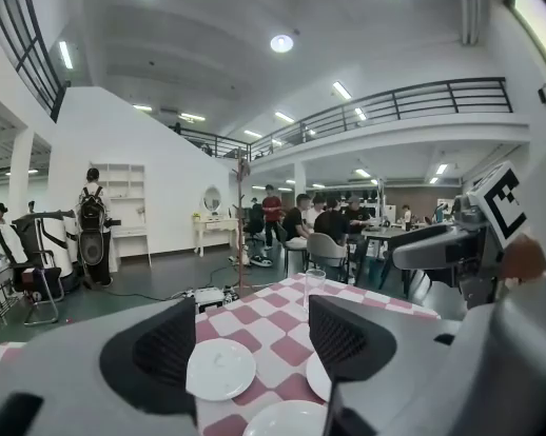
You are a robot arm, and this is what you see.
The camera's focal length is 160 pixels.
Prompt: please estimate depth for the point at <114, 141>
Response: Around 2.00m.

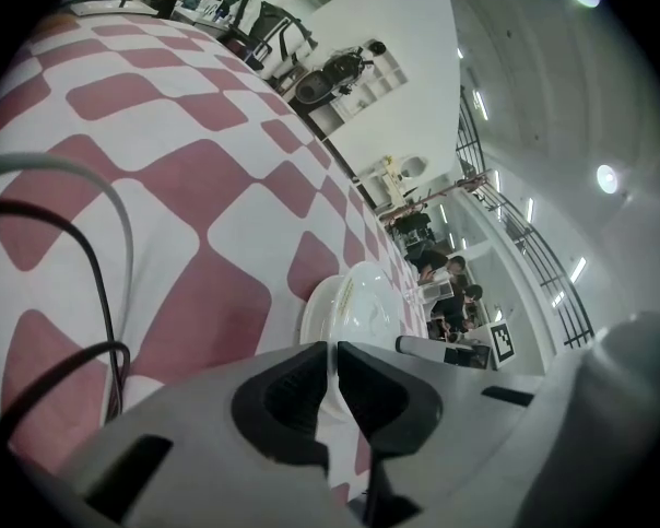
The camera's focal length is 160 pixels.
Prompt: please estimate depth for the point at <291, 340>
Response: Around 0.12m.

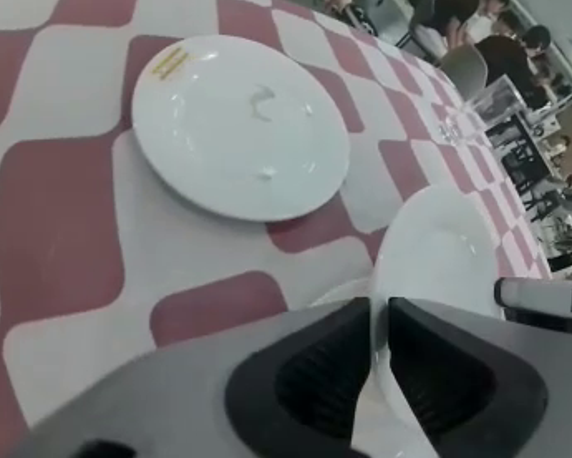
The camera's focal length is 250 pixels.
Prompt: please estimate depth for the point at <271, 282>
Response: Around 0.15m.

